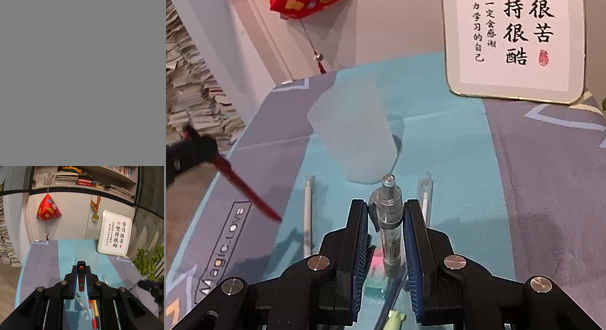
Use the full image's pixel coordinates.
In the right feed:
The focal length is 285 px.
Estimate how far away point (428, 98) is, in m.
0.400
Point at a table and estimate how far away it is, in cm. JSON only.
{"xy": [548, 189], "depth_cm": 24.2}
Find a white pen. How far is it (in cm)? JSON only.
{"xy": [308, 216], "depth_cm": 30.3}
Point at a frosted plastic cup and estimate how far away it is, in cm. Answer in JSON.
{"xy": [352, 133], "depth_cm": 26.9}
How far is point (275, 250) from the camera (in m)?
0.283
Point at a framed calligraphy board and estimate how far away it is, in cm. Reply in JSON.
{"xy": [513, 9], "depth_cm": 30.4}
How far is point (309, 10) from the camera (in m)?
0.584
